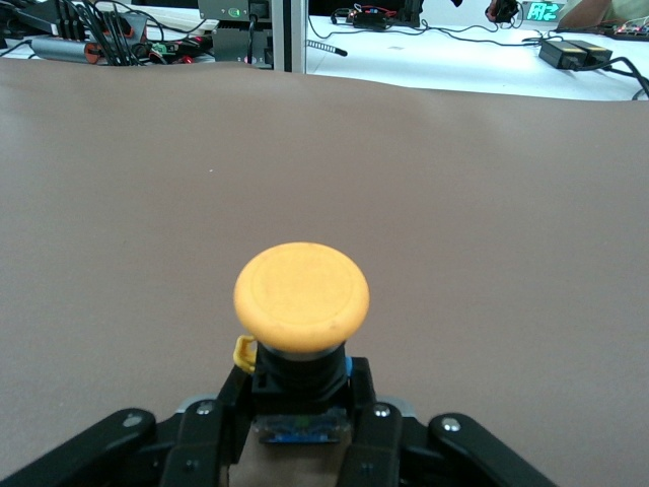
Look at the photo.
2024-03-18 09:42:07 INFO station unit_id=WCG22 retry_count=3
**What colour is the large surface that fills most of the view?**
It is a greyish brown.

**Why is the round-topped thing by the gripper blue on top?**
Its round top is actually yellow-orange, not blue.

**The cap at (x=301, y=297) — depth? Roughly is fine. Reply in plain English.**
Roughly 109 millimeters.

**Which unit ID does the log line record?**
WCG22

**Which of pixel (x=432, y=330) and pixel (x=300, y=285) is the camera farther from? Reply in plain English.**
Pixel (x=432, y=330), it's more distant.

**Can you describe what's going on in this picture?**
A black gripper reaches in from the bottom edge, with a round-topped object at its centre, above a plain tabletop. Along the far edge there is a white surface cluttered with cables, electronics and black adapter-like boxes.

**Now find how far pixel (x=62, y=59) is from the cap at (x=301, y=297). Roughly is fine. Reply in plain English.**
Approximately 770 millimeters.

